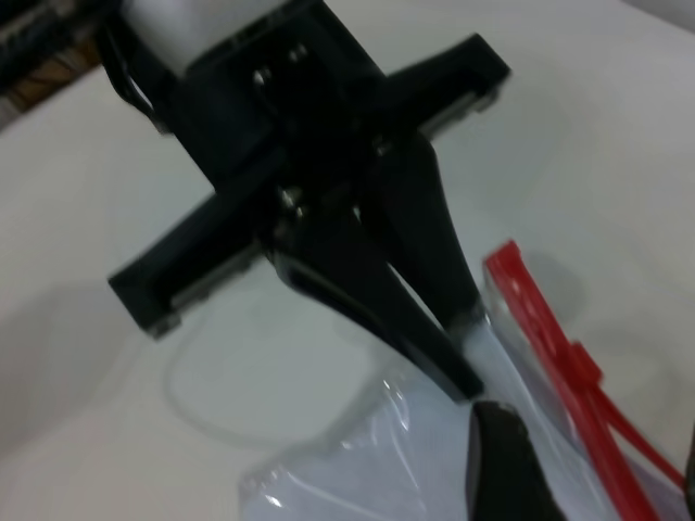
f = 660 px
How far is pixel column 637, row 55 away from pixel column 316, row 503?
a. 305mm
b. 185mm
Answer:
a.
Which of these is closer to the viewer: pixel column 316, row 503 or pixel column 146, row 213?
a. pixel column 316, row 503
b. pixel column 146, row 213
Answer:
a.
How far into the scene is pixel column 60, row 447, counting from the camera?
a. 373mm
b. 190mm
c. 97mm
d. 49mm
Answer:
a.
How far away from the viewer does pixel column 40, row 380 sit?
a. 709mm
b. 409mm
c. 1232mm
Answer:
b.
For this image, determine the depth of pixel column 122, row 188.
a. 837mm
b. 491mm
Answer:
b.
